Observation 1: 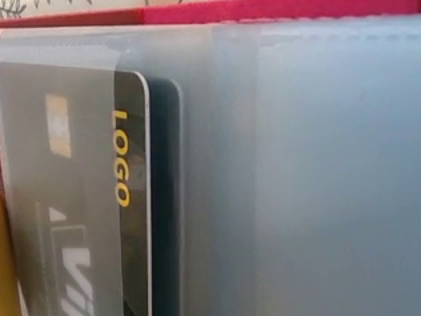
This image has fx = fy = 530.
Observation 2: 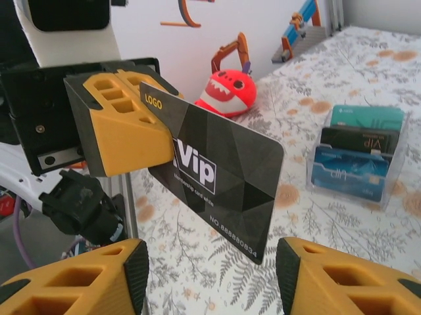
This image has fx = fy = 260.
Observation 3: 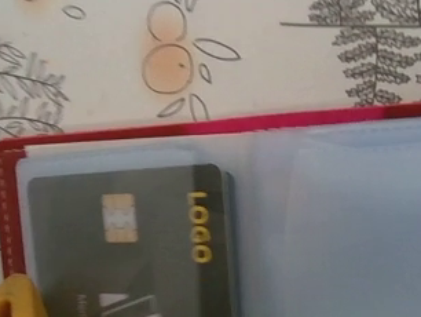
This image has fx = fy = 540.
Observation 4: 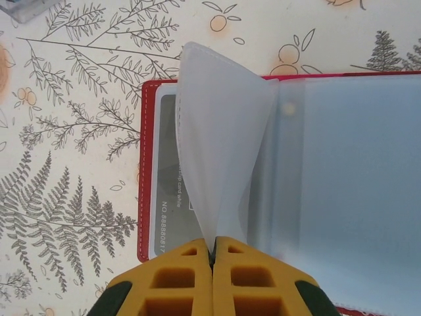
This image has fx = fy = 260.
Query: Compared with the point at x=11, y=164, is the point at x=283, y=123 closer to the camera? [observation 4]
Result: Yes
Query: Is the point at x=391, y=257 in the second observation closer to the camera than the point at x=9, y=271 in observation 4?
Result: No
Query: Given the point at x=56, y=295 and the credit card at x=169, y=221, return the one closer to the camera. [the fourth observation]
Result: credit card at x=169, y=221
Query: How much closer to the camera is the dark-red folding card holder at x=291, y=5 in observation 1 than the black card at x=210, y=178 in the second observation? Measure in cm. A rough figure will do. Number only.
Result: 3
